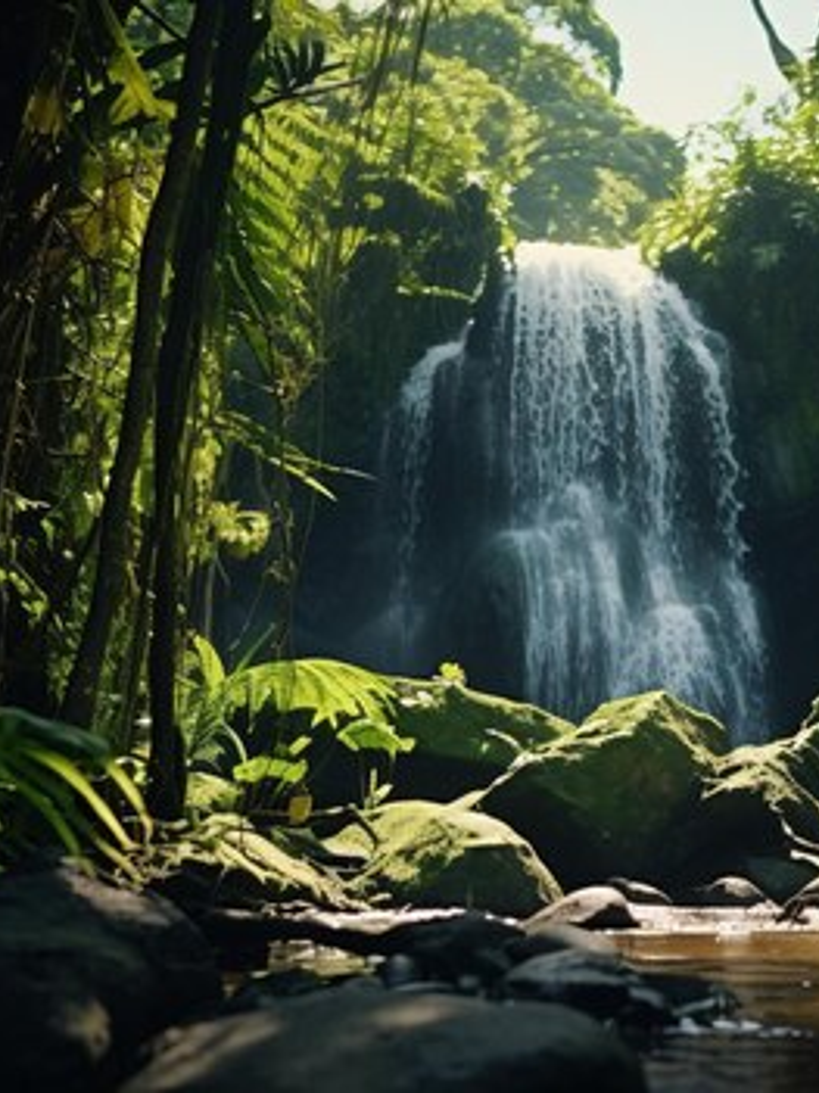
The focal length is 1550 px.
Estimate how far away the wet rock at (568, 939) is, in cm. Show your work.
Endpoints: (517, 946), (620, 950)
Real span ≈ 31.7 cm
Apparent span = sqrt((620 - 517)^2 + (950 - 946)^2) = 103 px
Distance from the camera = focal length * real span / apparent span = 1550 * 31.7 / 103 = 477.0 cm
